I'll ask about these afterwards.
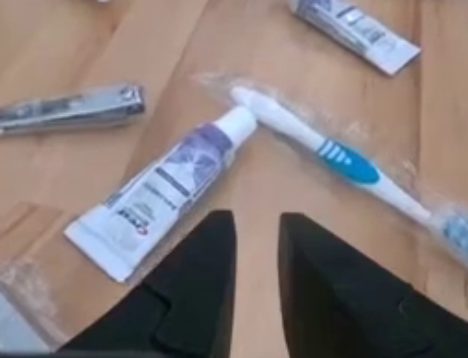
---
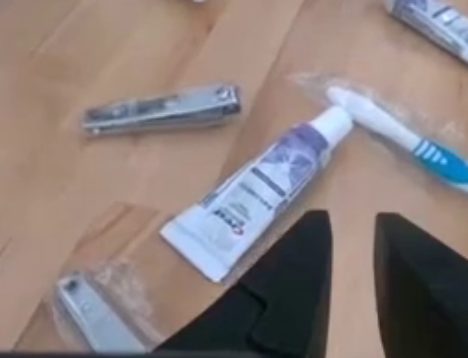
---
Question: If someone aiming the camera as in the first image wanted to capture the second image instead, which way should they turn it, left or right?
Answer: left

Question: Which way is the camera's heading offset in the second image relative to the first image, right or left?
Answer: left

